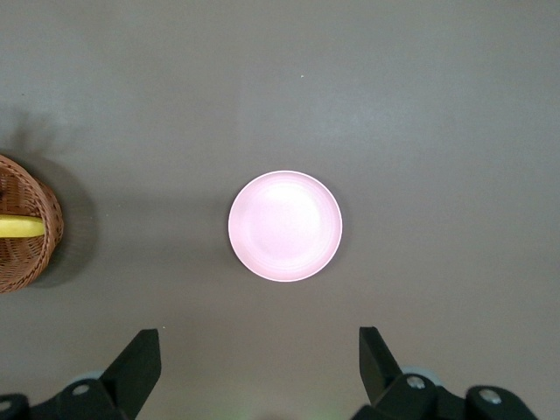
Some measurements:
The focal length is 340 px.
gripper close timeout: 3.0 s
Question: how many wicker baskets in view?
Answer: There is one wicker basket, partly cut off.

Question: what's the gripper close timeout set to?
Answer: The gripper close timeout is 3.0 s.

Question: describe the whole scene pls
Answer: A round pink plate sits near the middle of a plain grey surface. A brown woven basket with something yellow in it is cut off at the left edge. Two black gripper fingers reach in from the bottom corners.

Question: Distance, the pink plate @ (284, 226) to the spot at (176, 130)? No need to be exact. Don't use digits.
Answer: twenty-five centimetres

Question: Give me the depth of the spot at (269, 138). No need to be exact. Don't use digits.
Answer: fifty-eight centimetres

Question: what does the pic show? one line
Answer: It's a view from above of a grey surface with a pink dish, part of a woven basket holding a yellow item, and black gripper parts along the bottom.

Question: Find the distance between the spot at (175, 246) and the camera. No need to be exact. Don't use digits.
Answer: sixty-two centimetres

